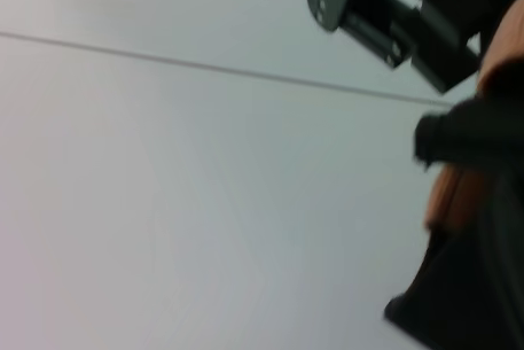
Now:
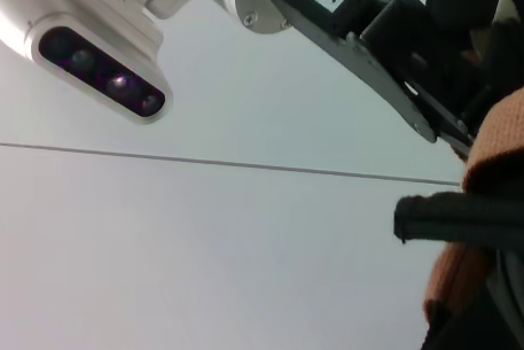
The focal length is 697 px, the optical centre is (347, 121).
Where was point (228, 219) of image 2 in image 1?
[240, 130]
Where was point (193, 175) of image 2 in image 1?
[207, 83]
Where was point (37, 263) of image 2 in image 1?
[49, 158]
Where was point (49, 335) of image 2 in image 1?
[59, 228]
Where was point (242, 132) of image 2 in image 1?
[259, 45]
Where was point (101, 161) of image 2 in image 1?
[116, 63]
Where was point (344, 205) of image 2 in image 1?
[357, 125]
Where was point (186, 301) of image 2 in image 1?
[195, 205]
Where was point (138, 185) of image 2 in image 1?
[152, 90]
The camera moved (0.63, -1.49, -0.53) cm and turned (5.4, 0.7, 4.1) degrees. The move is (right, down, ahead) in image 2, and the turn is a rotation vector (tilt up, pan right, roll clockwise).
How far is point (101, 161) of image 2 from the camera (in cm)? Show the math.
In image 1: (116, 63)
Lens distortion: small
Without the rotation = (116, 63) rotated by (-5.4, -0.7, -4.1) degrees = (106, 146)
Disparity in y = 146 - 161 = -15 px
Pixels from centre = 146 - 121 = 25 px
Depth = (focal length × move down - pixels from centre × move ahead) / disparity = (697 × (-1.49) - 25 × (-0.53)) / (-15) = (-1038.53 - (-13.25)) / (-15) = -1025.28 / (-15) = 68.4 cm
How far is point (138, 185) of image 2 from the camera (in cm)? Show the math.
In image 1: (152, 90)
Lens distortion: small
Without the rotation = (152, 90) rotated by (-5.4, -0.7, -4.1) degrees = (143, 170)
Disparity in y = 170 - 185 = -15 px
Pixels from centre = 170 - 121 = 49 px
Depth = (focal length × move down - pixels from centre × move ahead) / disparity = (697 × (-1.49) - 49 × (-0.53)) / (-15) = (-1038.53 - (-25.97)) / (-15) = -1012.56 / (-15) = 67.5 cm
